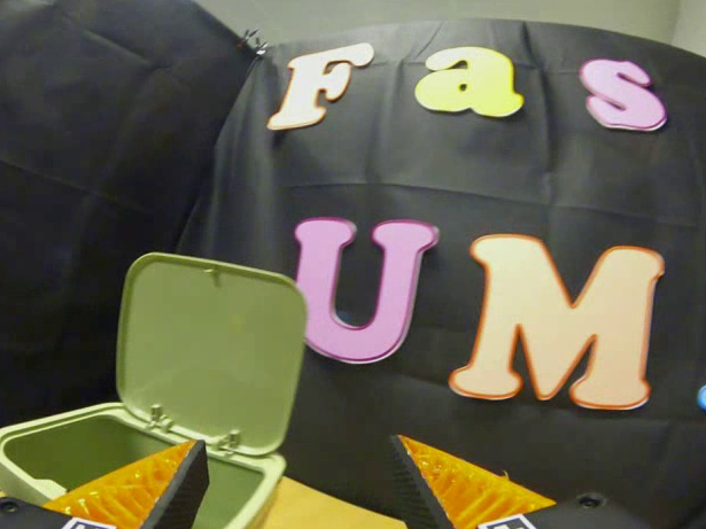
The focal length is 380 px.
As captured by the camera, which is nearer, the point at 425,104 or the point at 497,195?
the point at 497,195

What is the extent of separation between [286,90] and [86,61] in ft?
1.996

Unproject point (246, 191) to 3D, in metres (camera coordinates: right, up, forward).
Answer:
(-0.280, 0.225, 0.932)

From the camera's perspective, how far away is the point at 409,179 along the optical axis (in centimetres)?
75.0

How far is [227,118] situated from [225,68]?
0.216 metres

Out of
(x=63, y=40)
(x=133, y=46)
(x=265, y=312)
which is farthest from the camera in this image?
(x=133, y=46)

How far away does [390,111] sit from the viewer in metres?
0.827

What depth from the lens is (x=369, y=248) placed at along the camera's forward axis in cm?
73.9

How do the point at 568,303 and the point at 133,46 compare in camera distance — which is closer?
the point at 568,303

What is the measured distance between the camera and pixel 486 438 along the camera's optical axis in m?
0.548

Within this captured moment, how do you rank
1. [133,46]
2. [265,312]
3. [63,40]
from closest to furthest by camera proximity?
1. [265,312]
2. [63,40]
3. [133,46]

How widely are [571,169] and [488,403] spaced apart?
0.521m

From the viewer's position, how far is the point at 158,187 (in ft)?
2.838

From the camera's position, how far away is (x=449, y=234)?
67.9cm

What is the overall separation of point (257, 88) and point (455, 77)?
655mm

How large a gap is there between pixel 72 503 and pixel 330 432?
26.49 inches

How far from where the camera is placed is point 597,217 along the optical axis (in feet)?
1.861

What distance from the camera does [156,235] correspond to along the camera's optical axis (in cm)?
87.7

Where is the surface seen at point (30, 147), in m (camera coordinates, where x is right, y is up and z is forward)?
(-0.688, 0.308, 0.527)

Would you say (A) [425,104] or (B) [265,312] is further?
(A) [425,104]

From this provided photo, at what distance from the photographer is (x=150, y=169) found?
0.832m

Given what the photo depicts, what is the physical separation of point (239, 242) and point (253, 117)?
48.1cm

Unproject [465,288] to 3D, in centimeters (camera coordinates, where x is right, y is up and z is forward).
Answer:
(20.4, -4.8, 63.9)
